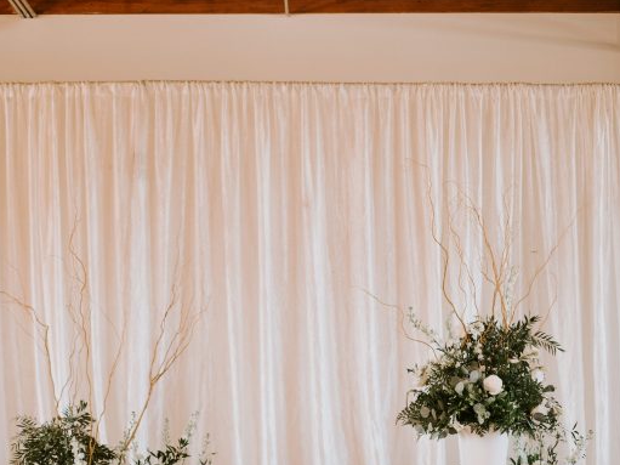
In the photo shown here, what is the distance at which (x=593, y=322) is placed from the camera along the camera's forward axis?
6505mm

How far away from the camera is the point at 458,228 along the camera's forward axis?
21.7ft

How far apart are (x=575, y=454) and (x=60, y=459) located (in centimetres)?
291

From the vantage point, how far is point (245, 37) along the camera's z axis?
6.87 metres

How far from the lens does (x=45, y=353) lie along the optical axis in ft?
21.1

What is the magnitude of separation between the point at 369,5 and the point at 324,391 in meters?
2.49

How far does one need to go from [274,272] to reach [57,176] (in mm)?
1489

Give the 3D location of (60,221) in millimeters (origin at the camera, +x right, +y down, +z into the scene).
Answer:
(-1561, -66, 6584)

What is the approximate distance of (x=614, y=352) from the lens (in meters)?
6.52

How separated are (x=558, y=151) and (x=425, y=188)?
0.89 meters

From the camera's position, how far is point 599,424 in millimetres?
6437

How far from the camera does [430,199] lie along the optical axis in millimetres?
6637

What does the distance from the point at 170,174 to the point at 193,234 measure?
1.35 feet

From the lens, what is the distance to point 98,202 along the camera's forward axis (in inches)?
260

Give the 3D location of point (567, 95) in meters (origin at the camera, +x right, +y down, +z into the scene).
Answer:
(1.65, -0.88, 6.76)

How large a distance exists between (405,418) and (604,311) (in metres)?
1.88

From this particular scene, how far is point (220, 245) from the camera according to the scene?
6.60 meters

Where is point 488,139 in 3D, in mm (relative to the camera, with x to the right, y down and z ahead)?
(1138, -593, 6712)
